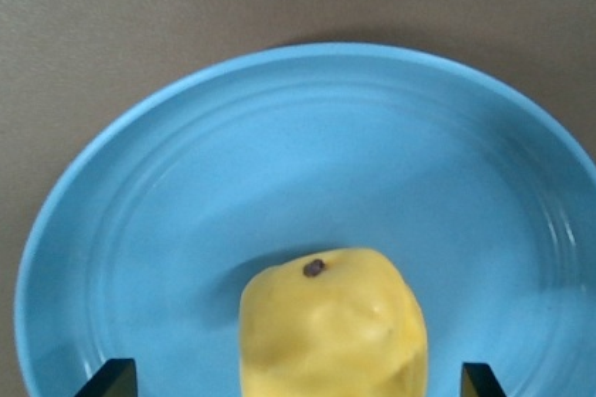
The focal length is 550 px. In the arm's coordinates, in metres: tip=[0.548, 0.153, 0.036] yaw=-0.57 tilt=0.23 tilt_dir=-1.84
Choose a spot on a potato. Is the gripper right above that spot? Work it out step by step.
Potato: pixel (334, 369)
Where the gripper would land: (303, 373)
Gap right in the image ~ 0.008 m
Gap up in the image ~ 0.009 m
Image right, in the arm's axes = (cos(yaw), sin(yaw)) = (cos(-0.57), sin(-0.57)) = (0.842, -0.540)
Image up, in the arm's axes = (-sin(yaw), cos(yaw)) = (0.540, 0.842)
Move = gap right * image right + gap up * image up = 0.008 * (0.842, -0.540) + 0.009 * (0.540, 0.842) = (0.012, 0.003) m
New position = tip + move = (0.548, 0.153) + (0.012, 0.003) = (0.560, 0.156) m
Distance to move = sqrt(0.012**2 + 0.003**2) = 0.012 m
Lined up (within 0.02 m)? 0.012 < 0.02, so yes
